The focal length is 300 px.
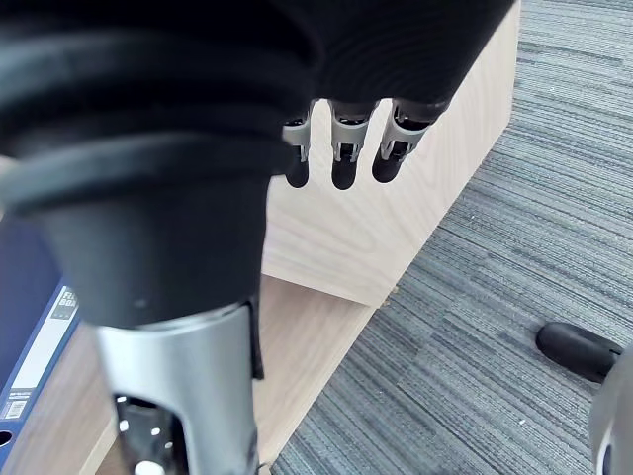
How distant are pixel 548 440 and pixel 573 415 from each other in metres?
0.06

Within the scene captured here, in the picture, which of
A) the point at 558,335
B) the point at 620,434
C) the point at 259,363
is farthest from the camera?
the point at 558,335

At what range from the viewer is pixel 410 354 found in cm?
61.0

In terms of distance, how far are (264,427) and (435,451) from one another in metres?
0.34

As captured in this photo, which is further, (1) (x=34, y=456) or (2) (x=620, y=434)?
(1) (x=34, y=456)

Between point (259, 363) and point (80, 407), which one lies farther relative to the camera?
point (80, 407)

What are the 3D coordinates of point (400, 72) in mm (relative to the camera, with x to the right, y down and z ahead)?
(22, -42, 71)

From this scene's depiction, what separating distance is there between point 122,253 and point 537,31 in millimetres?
960

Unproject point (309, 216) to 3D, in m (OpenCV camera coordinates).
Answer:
(0.002, -0.032, 0.287)

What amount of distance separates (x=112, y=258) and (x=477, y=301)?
2.135 ft

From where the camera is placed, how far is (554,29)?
2.119 ft

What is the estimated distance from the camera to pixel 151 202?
0.05 metres

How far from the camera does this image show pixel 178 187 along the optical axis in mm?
50

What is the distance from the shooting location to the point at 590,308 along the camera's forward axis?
50.1 centimetres

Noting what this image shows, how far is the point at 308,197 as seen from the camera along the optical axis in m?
0.27

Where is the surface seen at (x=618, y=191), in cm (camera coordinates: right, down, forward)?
(55.9, -10.3, 52.4)

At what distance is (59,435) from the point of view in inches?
12.38

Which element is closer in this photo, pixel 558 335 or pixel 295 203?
pixel 295 203

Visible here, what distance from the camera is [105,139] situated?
46 millimetres

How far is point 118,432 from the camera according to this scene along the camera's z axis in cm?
6.4

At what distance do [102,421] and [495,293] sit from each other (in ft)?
2.07

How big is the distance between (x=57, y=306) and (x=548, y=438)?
722 mm

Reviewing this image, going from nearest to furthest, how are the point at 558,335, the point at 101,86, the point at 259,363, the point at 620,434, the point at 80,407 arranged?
the point at 101,86 < the point at 259,363 < the point at 620,434 < the point at 80,407 < the point at 558,335
